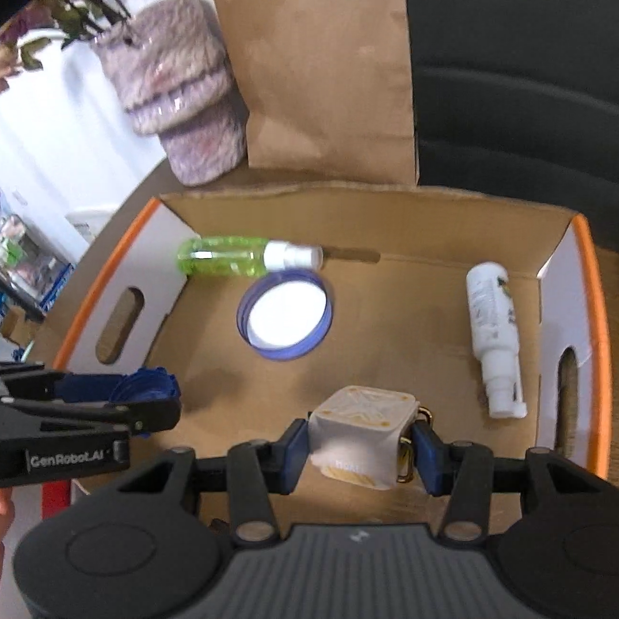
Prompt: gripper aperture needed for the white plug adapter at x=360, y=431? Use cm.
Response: That'd be about 3.6 centimetres.

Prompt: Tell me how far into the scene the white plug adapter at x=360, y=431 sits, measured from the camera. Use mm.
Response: Around 130 millimetres.

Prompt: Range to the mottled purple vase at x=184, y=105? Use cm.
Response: Somewhere near 26.8 centimetres.

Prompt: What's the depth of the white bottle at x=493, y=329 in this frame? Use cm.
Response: Approximately 19.6 centimetres.

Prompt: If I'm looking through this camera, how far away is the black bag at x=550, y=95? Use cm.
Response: Roughly 16.5 centimetres.

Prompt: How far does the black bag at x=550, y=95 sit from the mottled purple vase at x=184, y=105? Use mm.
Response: Approximately 333 millimetres.

